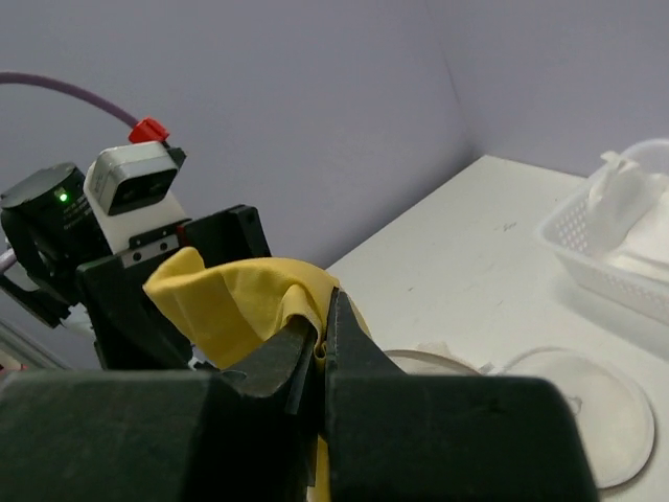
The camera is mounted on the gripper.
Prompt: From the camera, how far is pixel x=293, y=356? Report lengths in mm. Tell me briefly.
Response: Roughly 86 mm from the viewpoint.

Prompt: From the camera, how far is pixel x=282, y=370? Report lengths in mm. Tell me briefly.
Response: Roughly 77 mm from the viewpoint.

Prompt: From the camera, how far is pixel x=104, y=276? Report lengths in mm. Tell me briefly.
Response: Roughly 240 mm from the viewpoint.

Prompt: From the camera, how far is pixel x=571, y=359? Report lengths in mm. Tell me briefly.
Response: Roughly 519 mm from the viewpoint.

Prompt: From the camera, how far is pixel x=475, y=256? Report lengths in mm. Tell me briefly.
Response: Roughly 741 mm from the viewpoint.

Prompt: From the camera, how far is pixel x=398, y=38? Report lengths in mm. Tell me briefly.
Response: Roughly 856 mm from the viewpoint.

